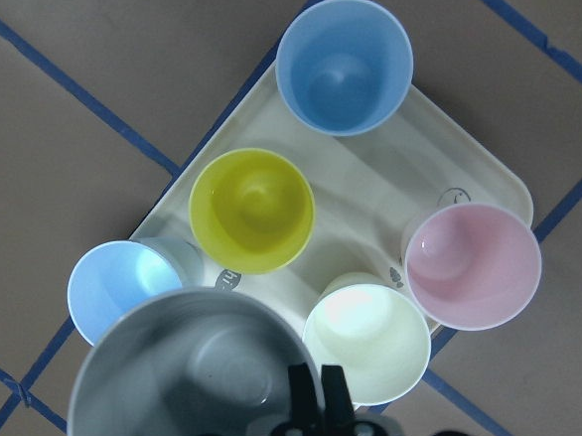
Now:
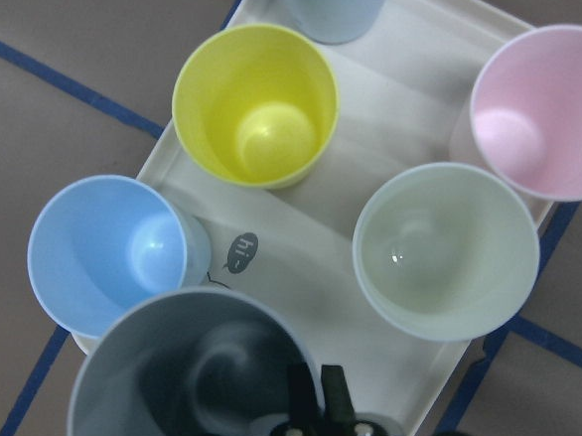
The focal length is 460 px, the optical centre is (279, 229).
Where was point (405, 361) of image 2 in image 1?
hidden
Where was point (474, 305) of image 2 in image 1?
[386, 371]
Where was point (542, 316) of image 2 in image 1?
[444, 369]
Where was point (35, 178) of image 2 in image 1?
[67, 187]
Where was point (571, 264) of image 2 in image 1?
[474, 336]
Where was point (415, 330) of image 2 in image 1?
hidden
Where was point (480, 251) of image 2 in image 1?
[402, 329]
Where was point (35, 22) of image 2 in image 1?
[77, 48]
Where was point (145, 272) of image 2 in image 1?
[150, 282]
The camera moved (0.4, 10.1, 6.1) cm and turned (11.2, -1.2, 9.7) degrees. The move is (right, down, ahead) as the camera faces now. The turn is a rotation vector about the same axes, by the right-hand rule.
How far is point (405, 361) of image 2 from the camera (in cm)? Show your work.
In image 1: hidden, so can't triangulate
Depth ≈ 27.1 cm
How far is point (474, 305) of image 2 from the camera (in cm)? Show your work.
In image 1: (386, 371)
Lens distortion: small
Without the rotation = (386, 371) rotated by (-11.2, 1.2, -9.7) degrees = (438, 454)
Disparity in y = 454 - 305 = 149 px
Pixels from centre = 454 - 229 = 225 px
Depth = (focal length * move down - pixels from centre * move ahead) / disparity = (460 * 10.1 - 225 * 6.1) / 149 = (4646 - 1372.5) / 149 = 3273.5 / 149 = 22.0 cm
